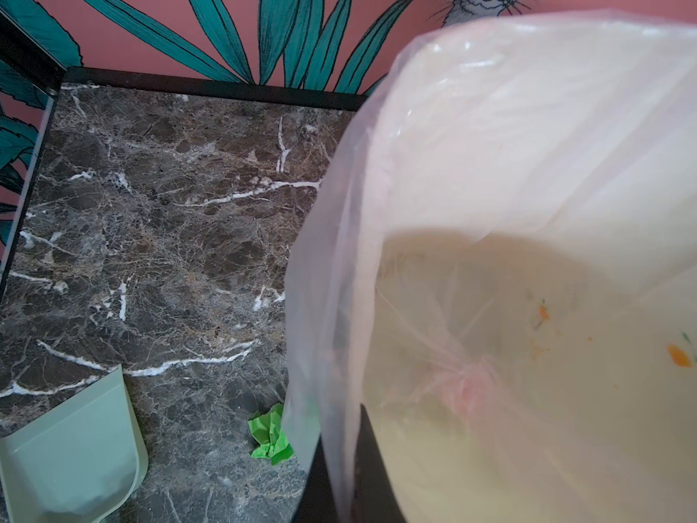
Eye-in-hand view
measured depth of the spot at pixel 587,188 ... 0.157 m
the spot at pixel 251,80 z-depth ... 0.394 m
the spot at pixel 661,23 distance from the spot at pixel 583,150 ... 0.049 m
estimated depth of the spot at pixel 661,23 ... 0.091 m
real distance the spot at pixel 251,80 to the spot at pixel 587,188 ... 0.404 m
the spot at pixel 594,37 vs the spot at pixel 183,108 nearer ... the spot at pixel 594,37
